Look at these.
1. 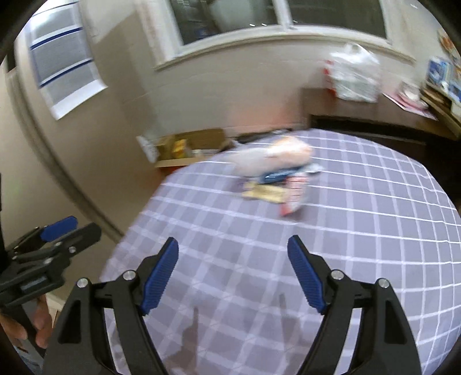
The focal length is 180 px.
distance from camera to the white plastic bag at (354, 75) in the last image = 49cm
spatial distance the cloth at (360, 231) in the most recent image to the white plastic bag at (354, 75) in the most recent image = 73cm
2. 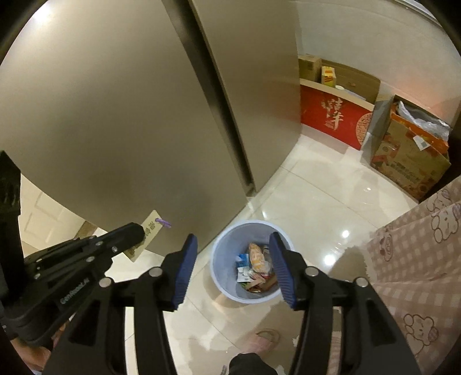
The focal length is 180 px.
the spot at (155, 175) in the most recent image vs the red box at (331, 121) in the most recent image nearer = The spot at (155, 175) in the most recent image
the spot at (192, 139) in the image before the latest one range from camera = 123cm
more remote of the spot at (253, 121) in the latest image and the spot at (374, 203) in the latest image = The spot at (374, 203) in the latest image
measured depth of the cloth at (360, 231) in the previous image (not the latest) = 17cm
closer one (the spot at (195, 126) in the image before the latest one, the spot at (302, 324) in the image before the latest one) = The spot at (302, 324) in the image before the latest one
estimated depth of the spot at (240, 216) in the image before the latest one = 23cm
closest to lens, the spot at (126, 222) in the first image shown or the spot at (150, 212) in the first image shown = The spot at (150, 212) in the first image shown
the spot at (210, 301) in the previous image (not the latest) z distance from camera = 16cm
